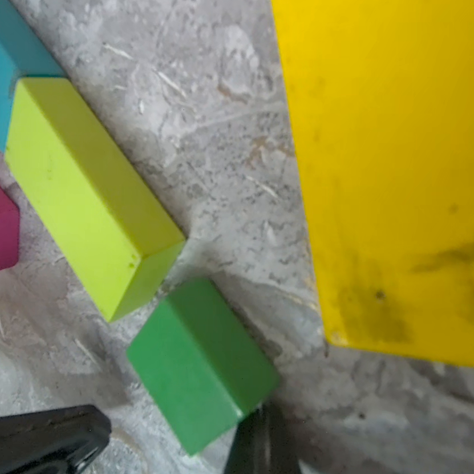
How wide does the hand have to open to take the small green cube located at 203,369 in cm?
Answer:
Roughly 2.9 cm
What's the distance from my viewpoint to the small green cube located at 203,369 in cm?
Answer:
Roughly 8.6 cm
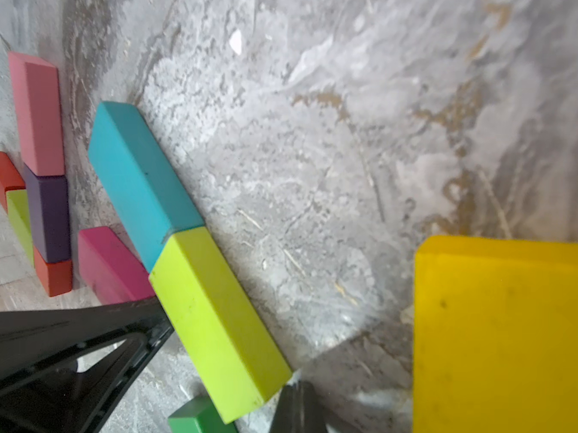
How wide does the hand have to open to take the pink brick located at 34,75 in cm?
Answer:
Roughly 2.7 cm
What's the distance from my viewpoint to the yellow block located at 228,343 in cm?
Answer:
Roughly 9.2 cm
